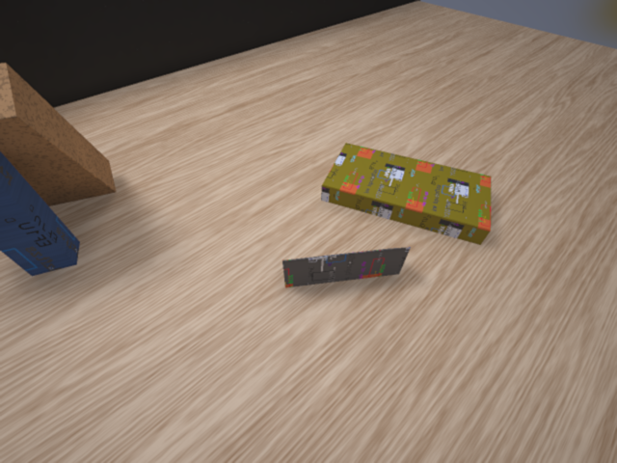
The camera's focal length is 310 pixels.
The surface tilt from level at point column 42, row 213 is 90 degrees.
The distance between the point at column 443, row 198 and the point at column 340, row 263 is 6.2in.
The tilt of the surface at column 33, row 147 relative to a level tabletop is 59 degrees.
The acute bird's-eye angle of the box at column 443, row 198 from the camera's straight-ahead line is 69 degrees.
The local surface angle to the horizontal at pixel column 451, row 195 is 0 degrees.
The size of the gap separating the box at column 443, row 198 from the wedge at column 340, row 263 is 1.7in.
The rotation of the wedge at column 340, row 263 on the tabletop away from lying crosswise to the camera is 8 degrees.
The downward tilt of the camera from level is 49 degrees.
